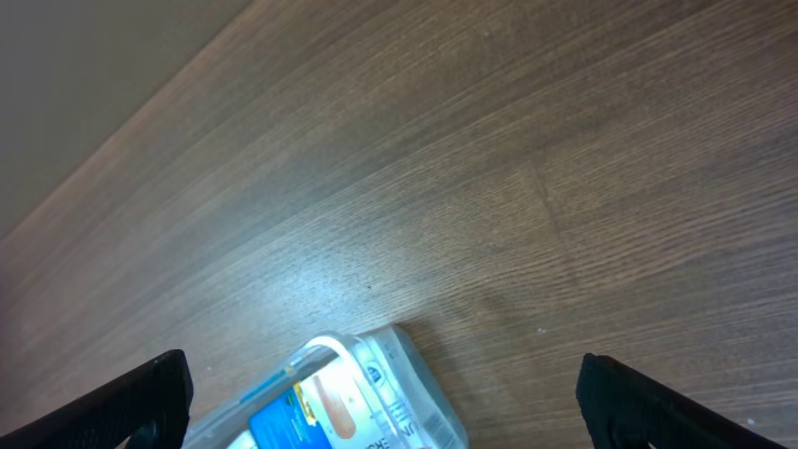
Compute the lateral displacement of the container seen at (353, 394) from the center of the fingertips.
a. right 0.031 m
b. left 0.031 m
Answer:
b
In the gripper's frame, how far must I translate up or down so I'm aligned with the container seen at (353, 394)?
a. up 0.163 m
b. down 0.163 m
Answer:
b
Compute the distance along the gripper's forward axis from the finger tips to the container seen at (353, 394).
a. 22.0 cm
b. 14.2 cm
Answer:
b
